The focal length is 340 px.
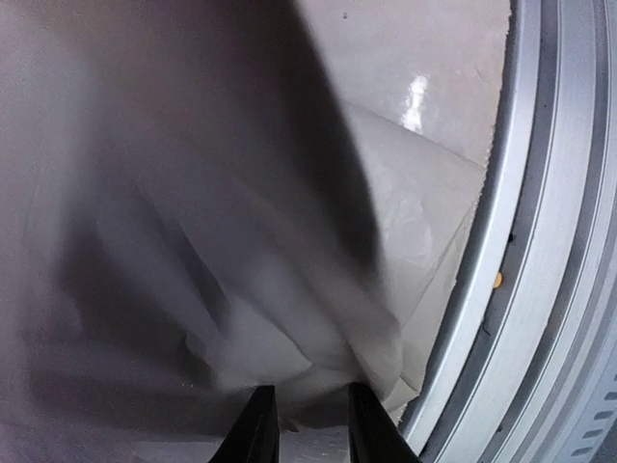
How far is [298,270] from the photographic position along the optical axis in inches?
3.61

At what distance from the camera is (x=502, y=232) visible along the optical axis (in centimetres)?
9.3

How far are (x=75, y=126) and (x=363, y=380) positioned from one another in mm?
118

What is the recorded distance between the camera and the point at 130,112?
0.274 feet

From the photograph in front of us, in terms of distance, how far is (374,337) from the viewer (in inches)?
3.77

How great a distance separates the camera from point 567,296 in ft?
0.321

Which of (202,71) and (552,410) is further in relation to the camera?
(552,410)

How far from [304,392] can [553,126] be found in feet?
0.390

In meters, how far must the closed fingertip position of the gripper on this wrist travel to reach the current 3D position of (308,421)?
0.011

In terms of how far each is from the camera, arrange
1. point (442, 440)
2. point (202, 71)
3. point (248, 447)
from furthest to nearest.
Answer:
point (442, 440) → point (202, 71) → point (248, 447)

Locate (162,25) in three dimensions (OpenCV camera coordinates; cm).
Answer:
(-4.3, -6.0, 8.0)

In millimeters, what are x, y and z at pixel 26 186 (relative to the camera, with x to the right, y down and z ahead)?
(-93, -15, 84)

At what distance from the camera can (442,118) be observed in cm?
8.8

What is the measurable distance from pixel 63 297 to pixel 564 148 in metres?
0.173

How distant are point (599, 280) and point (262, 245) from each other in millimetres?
125

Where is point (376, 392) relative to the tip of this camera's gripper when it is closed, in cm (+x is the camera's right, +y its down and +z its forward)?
(2.0, 0.0, 0.4)

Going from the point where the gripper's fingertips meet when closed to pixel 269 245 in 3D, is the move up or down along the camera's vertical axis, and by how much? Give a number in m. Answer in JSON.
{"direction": "up", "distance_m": 0.047}

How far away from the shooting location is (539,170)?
0.300 feet

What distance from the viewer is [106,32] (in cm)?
7.9

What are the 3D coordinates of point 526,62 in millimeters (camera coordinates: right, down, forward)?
(71, -56, 86)

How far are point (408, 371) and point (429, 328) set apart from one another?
0.052ft

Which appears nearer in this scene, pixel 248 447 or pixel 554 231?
pixel 248 447

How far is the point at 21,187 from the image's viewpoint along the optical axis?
0.084m

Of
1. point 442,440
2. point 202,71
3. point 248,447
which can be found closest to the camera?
point 248,447

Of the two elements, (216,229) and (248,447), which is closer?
(248,447)

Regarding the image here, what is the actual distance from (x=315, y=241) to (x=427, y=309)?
0.129 feet

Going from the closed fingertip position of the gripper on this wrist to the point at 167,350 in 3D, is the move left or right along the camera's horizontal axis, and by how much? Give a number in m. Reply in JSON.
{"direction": "left", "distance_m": 0.044}
